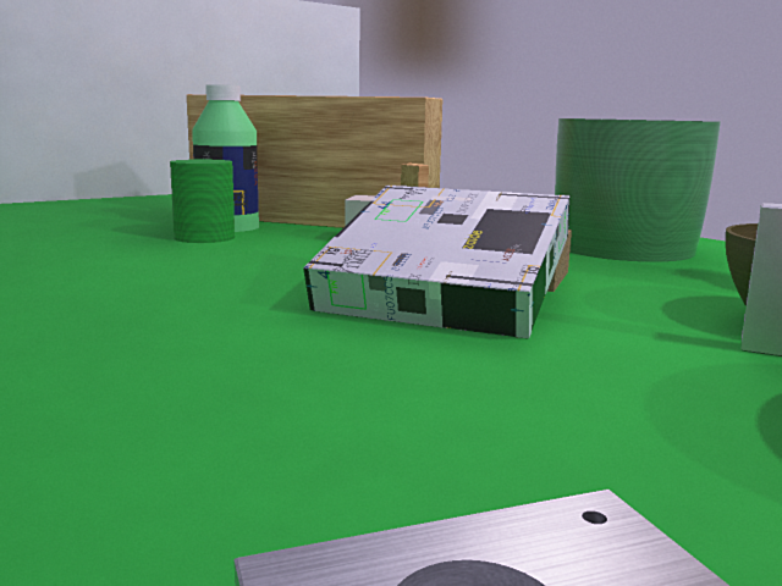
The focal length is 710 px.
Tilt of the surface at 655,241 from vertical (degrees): 6 deg
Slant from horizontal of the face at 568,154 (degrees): 89 deg
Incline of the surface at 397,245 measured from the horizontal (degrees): 16 deg
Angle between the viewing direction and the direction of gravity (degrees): 76 deg
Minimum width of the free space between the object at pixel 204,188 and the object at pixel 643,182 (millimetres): 272 millimetres
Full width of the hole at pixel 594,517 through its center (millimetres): 5 millimetres
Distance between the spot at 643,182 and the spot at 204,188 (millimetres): 343 millimetres
